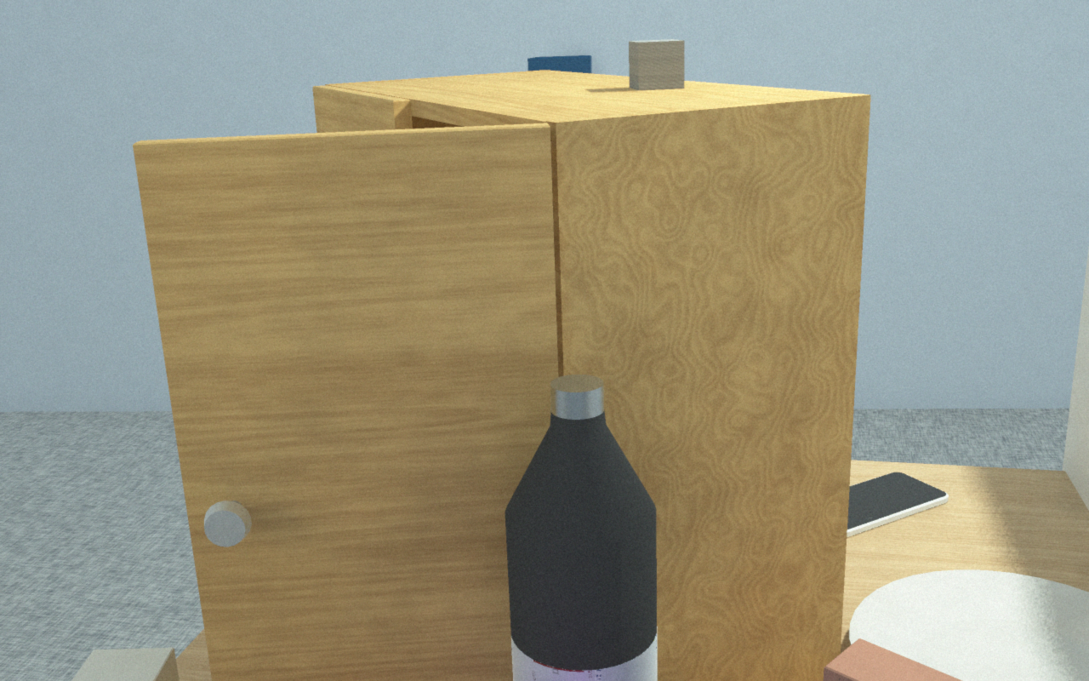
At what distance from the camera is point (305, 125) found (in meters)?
3.542

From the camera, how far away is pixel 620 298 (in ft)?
2.177

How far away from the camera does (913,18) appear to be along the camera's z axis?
3.289 metres

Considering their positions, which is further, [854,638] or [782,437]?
[854,638]

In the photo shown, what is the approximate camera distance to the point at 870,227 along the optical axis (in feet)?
11.453

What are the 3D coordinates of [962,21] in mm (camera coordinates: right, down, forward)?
(1282, -977, 3280)

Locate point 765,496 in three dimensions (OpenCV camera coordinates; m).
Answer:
(0.157, 0.111, 0.762)

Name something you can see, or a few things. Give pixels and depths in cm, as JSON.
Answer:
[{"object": "block", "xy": [656, 65], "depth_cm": 81.7}]

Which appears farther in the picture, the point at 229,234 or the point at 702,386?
the point at 702,386

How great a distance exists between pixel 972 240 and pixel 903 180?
0.305 meters

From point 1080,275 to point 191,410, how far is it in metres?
3.458

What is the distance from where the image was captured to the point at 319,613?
0.686 metres

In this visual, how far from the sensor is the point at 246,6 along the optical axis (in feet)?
11.293

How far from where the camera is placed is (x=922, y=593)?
929 millimetres

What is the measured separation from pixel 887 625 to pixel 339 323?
540mm

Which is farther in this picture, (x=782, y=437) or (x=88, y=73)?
(x=88, y=73)

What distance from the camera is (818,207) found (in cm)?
71.7

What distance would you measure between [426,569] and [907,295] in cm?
315.2
